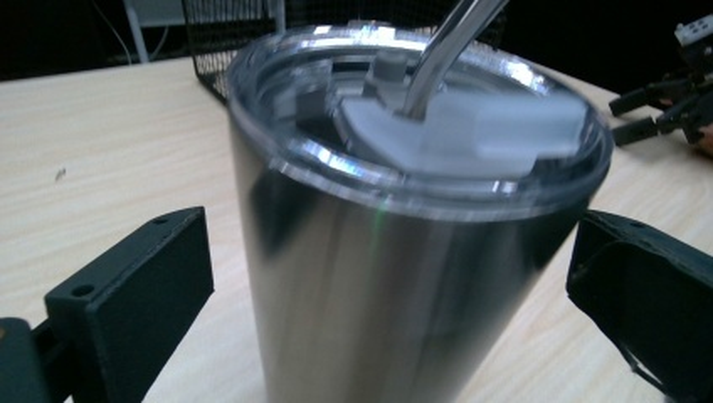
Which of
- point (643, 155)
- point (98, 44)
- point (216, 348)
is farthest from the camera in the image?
point (98, 44)

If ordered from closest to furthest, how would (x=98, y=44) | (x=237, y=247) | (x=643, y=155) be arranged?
(x=237, y=247), (x=643, y=155), (x=98, y=44)

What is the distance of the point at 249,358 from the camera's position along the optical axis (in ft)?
0.658

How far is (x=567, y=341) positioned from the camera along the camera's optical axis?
222mm

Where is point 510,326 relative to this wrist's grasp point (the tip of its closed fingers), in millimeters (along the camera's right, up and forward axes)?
(86, -70, 113)

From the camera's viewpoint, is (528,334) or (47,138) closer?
(528,334)

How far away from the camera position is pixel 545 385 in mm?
200

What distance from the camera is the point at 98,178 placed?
0.302m

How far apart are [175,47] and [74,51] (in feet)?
1.872

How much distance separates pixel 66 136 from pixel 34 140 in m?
0.024

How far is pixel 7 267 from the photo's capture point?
0.230 m

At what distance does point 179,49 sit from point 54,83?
1874mm

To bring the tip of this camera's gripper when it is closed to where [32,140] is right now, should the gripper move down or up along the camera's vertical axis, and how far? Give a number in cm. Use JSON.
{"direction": "up", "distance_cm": 6.5}

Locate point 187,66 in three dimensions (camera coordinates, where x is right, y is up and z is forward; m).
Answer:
(-0.231, 0.186, 0.496)

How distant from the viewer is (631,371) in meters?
0.209

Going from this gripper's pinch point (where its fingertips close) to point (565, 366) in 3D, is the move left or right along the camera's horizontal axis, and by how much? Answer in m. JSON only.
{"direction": "right", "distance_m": 0.111}

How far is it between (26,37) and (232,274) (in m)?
1.906

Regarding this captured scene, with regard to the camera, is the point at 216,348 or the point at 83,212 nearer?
the point at 216,348

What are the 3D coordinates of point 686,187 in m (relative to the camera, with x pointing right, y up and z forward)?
(0.333, 0.015, 0.365)

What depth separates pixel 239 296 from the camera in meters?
0.230

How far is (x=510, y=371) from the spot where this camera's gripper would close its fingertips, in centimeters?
14.9

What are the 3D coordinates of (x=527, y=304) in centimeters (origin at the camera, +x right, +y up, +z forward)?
(11.3, -6.8, 24.1)

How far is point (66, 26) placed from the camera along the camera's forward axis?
1.449 metres

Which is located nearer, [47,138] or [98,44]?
[47,138]

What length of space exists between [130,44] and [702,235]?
2221 millimetres

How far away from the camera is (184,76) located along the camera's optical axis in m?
0.470

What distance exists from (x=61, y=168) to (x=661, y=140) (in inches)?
25.15
